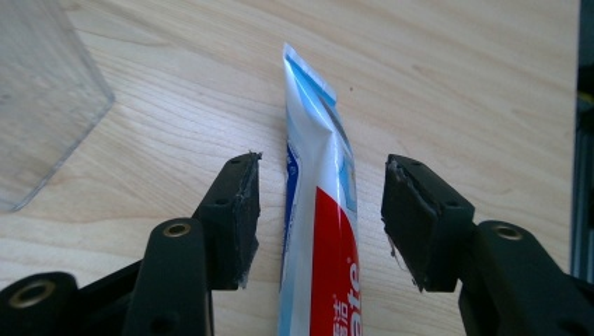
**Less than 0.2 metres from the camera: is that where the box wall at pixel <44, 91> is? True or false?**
True.

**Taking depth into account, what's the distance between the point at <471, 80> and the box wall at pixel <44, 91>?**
0.249 metres.

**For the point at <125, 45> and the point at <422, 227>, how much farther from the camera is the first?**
0.112 metres.

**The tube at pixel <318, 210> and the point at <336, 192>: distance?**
0.011 metres.

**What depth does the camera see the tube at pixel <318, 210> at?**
0.128 metres.

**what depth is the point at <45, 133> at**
0.137 metres.

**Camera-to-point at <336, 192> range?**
0.128 metres.

